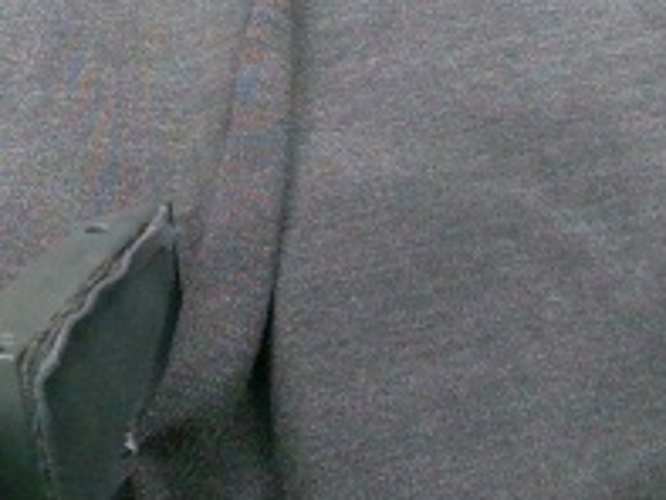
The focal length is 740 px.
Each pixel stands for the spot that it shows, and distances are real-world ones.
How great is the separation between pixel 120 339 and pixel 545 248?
0.063 meters

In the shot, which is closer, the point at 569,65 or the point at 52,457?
the point at 52,457

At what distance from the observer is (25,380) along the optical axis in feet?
0.225

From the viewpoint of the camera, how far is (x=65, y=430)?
0.242ft

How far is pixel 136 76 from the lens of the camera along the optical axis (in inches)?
5.46

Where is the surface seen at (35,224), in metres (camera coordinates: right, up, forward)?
(-0.047, 0.004, 0.121)

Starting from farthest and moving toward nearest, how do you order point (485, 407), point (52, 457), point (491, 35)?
1. point (491, 35)
2. point (485, 407)
3. point (52, 457)

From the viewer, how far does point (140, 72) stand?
0.456ft

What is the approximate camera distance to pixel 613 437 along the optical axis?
0.315 feet

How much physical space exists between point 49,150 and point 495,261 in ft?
0.255

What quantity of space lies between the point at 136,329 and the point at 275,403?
0.023 meters

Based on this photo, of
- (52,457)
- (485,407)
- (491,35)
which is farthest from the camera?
(491,35)

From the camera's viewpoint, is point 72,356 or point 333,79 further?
point 333,79

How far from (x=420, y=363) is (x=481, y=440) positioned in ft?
0.044

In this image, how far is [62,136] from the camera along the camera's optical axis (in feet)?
0.430

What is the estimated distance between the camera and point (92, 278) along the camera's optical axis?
8.2 centimetres

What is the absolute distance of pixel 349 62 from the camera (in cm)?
13.8

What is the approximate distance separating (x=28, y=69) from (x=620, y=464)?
121mm

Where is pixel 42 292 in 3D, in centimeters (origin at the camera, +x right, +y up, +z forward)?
(-3.0, -0.4, 7.9)

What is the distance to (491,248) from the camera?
0.112 meters

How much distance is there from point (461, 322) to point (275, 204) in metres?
0.035

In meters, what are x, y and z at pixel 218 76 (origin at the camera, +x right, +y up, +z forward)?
(-0.021, 0.032, 0.137)

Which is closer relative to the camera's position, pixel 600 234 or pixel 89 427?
pixel 89 427
